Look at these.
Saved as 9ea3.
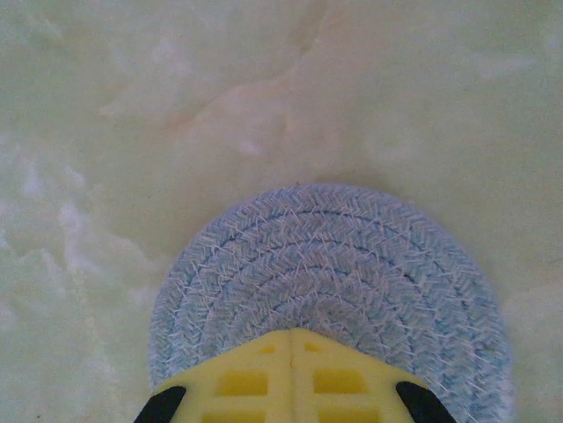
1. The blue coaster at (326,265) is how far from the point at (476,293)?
about 40 millimeters
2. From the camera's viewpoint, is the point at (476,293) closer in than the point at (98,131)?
yes
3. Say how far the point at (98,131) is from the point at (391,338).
about 112 millimeters
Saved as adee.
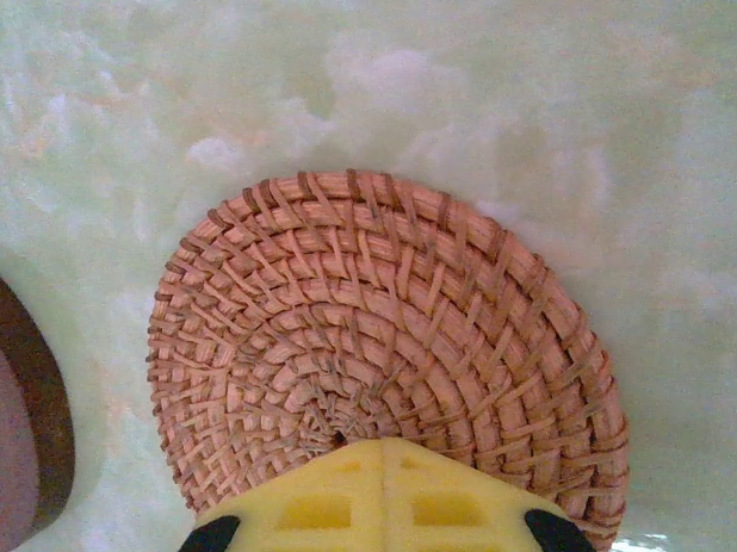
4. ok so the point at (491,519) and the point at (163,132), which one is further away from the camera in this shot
the point at (163,132)
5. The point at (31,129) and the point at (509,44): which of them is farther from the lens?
the point at (31,129)
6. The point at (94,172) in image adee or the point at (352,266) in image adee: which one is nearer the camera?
the point at (352,266) in image adee
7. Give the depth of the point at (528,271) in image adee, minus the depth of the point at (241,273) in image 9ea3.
-23 millimeters
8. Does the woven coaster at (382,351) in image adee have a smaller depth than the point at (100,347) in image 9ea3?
yes
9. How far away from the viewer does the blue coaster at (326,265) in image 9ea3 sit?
about 97 millimeters
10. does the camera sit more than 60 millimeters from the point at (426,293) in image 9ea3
yes
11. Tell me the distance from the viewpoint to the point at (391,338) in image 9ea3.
about 95 millimeters
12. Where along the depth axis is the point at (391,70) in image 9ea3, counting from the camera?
about 99 millimeters
